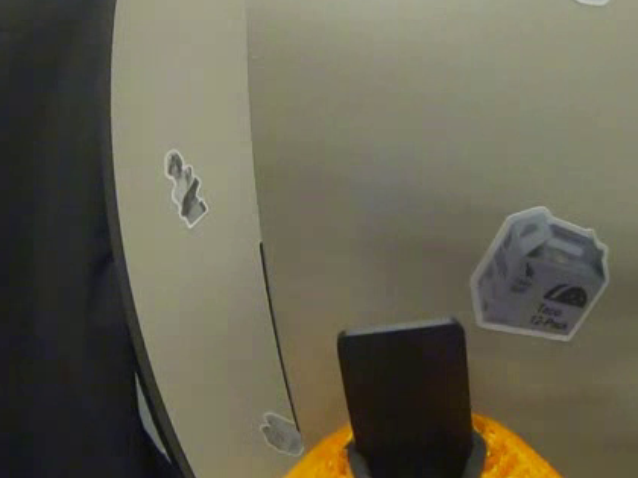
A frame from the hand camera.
point (514, 331) depth estimate (mm): 151
measured depth of point (570, 416) (mm): 149
depth of point (489, 14) (mm): 136
foreground pick, point (576, 6) vs point (576, 430): point (576, 6)
depth of point (602, 78) (mm): 125
distance camera to point (606, 331) (mm): 139
measured distance point (576, 6) to point (514, 331) (mm): 126
line length point (489, 14) to point (576, 430) (mm): 171
